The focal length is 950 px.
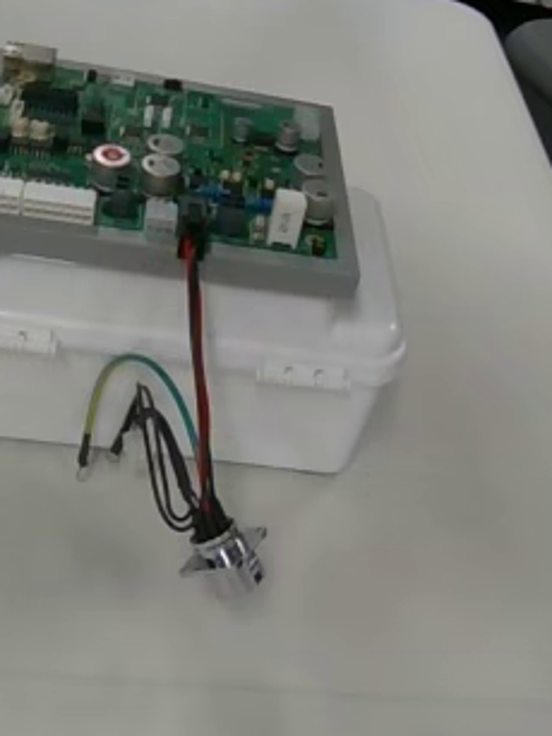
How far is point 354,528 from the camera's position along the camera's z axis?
1.735 feet

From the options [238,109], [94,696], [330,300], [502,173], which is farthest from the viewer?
[502,173]

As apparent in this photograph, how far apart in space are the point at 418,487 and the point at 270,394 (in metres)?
0.128

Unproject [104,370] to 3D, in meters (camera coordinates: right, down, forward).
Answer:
(-0.085, 0.002, 0.473)

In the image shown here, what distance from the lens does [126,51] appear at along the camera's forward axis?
87.5cm

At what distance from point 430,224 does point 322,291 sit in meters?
0.349

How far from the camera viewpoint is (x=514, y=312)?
27.99 inches

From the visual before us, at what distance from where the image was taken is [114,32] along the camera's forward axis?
2.945 ft

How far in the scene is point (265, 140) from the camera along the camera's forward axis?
515mm

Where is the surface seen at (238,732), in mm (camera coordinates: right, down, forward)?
(-17, 169, 427)

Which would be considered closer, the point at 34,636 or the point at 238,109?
the point at 34,636

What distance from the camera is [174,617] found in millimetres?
466

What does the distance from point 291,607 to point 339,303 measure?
16.0 cm

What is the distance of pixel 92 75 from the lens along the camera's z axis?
0.525m

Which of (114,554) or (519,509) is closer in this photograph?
(114,554)

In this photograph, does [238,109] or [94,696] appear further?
[238,109]

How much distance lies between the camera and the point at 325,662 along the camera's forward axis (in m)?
0.462

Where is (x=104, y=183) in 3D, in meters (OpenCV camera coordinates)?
(-0.080, -0.087, 0.455)

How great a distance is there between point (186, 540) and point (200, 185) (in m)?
0.184

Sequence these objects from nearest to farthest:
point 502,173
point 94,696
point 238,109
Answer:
1. point 94,696
2. point 238,109
3. point 502,173

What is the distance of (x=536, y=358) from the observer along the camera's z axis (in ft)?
2.221

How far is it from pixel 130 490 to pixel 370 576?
139mm

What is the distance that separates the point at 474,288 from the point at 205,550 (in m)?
0.370
